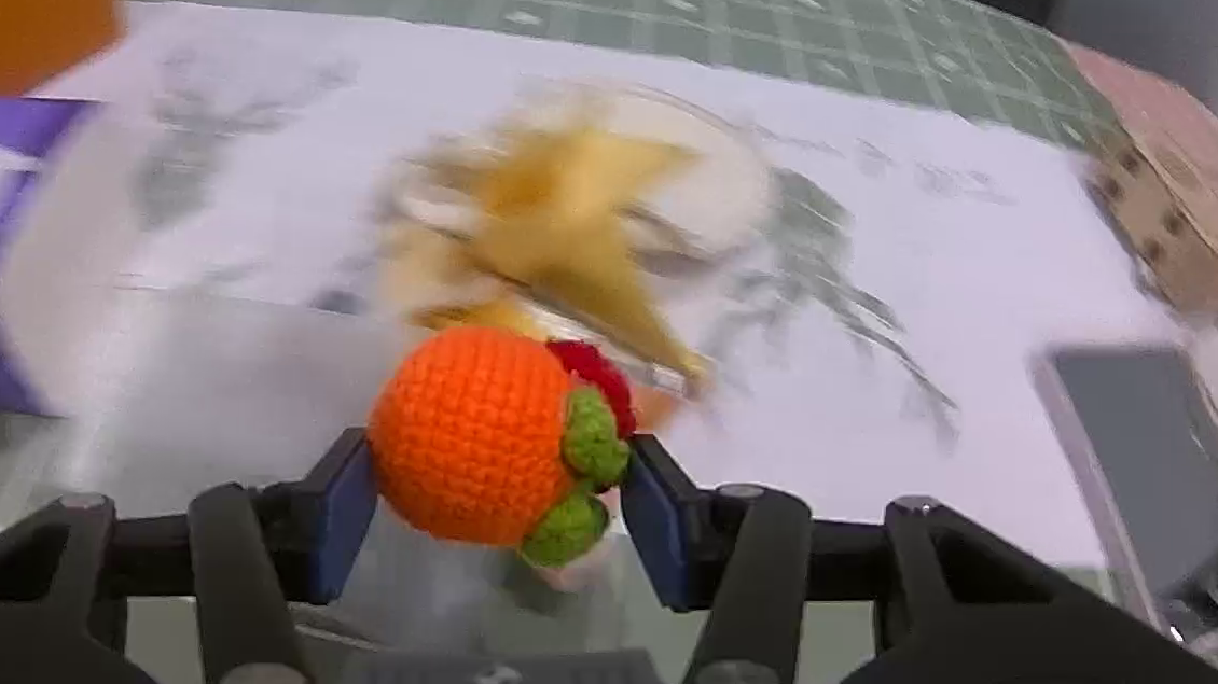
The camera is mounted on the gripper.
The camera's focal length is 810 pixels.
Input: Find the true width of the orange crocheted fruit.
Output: 1.2 inches
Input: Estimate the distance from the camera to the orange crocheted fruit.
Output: 4.8 inches
